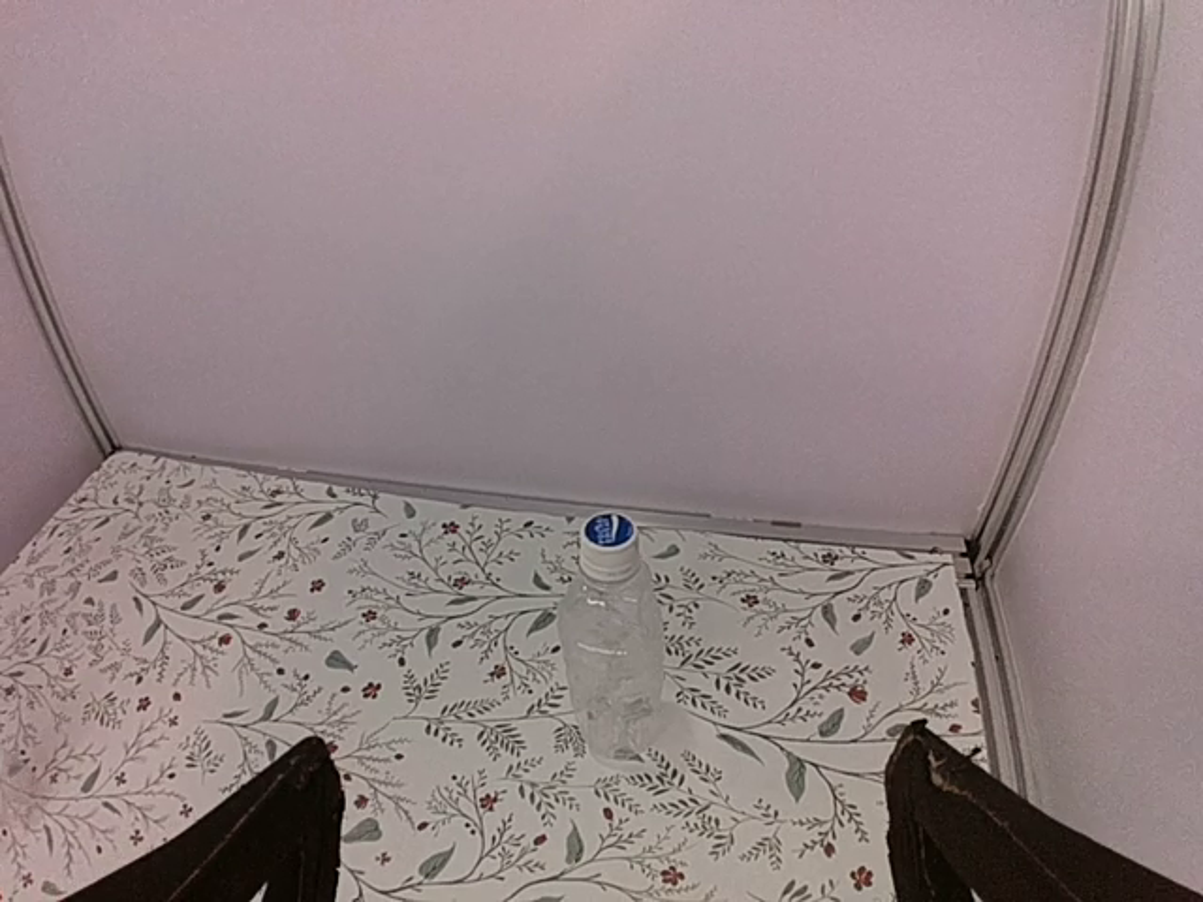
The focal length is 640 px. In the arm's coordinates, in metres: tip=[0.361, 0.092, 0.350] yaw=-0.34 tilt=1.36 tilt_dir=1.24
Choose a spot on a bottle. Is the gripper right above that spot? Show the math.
Bottle: pixel (611, 628)
Where the gripper would land: below the picture
Error right in the picture ≈ -0.008 m
Error up in the picture ≈ 0.171 m
Picture right, in the arm's axes = (cos(yaw), sin(yaw)) = (cos(-0.34), sin(-0.34)) = (0.943, -0.333)
Picture up, in the arm's axes = (-sin(yaw), cos(yaw)) = (0.333, 0.943)
Move = error right · picture right + error up · picture up = -0.008 · (0.943, -0.333) + 0.171 · (0.333, 0.943) = (0.049, 0.164) m
New position = tip + move = (0.361, 0.092) + (0.049, 0.164) = (0.410, 0.256) m
Distance to move = √(0.049² + 0.164²) = 0.171 m
Lined up (within 0.02 m)? 0.171 ≥ 0.02, so no
